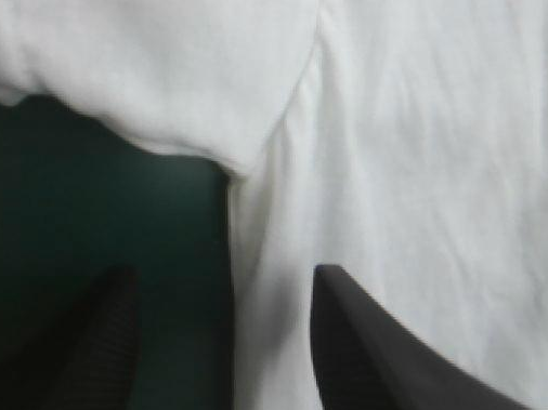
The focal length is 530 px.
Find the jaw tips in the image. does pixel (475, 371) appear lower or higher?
Lower
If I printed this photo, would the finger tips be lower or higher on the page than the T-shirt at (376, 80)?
Lower
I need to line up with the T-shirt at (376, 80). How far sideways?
0.039 m right
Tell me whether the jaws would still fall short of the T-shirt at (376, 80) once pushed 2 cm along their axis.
Yes
